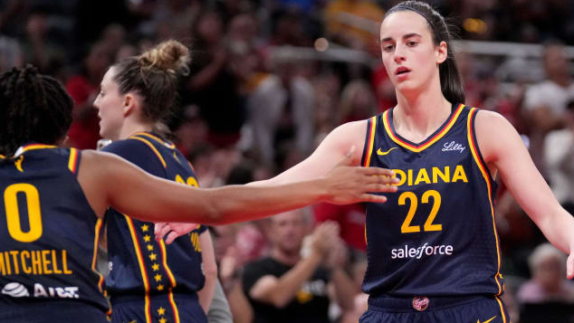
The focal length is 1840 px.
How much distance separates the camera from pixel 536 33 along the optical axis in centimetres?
2930

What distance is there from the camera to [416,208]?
851cm

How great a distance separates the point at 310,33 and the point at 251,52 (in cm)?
412

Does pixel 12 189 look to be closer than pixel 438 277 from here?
Yes

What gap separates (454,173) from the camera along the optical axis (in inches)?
336

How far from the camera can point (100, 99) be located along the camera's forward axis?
10.5 m

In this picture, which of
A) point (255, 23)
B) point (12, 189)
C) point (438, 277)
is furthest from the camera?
point (255, 23)

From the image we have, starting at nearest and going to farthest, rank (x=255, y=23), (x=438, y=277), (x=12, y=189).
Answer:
(x=12, y=189) < (x=438, y=277) < (x=255, y=23)

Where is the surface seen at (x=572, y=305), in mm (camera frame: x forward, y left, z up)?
(17167, -2660, -1340)

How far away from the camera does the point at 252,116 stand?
917 inches

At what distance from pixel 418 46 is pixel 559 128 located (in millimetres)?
14747

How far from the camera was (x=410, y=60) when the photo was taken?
29.3 ft

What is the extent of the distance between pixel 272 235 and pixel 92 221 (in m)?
8.48

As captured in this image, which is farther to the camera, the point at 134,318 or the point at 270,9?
the point at 270,9

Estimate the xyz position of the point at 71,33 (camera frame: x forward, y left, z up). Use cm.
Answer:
(2238, 262, 155)

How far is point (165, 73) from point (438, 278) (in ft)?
9.17

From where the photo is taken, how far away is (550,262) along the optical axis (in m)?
18.5

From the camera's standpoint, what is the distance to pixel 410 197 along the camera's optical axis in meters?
8.51

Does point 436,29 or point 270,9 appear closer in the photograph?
point 436,29

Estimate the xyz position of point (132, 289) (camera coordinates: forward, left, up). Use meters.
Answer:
(9.41, 0.79, -0.65)

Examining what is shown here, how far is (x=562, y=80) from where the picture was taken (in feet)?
79.9

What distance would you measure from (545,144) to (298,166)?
14.0 meters

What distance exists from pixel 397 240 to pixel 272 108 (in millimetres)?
14837
